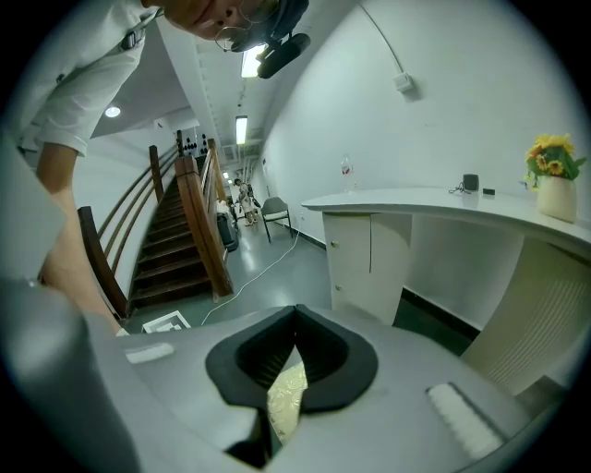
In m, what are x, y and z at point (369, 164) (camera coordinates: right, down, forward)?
(0.495, -0.469, 0.812)

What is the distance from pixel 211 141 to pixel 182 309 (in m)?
3.157

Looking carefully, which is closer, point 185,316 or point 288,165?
point 185,316

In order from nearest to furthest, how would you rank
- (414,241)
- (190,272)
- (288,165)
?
(414,241)
(190,272)
(288,165)

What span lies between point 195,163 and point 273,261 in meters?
1.360

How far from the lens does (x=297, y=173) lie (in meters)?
1.858

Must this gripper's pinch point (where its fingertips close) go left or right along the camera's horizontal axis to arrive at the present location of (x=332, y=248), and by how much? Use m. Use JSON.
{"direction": "right", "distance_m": 0.159}

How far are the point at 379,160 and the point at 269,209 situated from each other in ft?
6.000

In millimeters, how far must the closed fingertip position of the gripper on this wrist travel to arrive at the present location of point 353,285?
512

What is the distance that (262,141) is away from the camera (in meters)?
3.063

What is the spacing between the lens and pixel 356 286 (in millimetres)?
521

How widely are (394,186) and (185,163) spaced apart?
147.0 cm

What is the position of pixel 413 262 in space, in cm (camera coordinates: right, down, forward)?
(68.0, 15.8, 66.3)

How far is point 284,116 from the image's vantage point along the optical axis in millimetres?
1690

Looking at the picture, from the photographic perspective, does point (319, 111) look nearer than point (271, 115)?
Yes

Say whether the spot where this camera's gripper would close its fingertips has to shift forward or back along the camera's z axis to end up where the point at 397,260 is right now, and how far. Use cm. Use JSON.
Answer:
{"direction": "forward", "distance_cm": 31.8}

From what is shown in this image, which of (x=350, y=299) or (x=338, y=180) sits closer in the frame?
(x=350, y=299)

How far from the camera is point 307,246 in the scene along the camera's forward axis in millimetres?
2013

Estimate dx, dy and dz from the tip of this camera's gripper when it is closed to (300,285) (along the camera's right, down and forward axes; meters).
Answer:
(0.056, 0.403, 1.117)

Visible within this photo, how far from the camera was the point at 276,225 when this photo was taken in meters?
3.468

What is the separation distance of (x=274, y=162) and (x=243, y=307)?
260.6 centimetres

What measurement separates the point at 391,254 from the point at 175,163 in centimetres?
145.8

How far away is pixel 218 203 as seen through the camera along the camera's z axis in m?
2.353

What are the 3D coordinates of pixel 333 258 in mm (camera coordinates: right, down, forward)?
(160, 95, 567)

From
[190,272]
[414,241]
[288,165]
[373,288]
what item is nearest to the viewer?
[373,288]

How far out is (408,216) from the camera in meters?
0.378

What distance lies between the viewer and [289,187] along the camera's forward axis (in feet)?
7.469
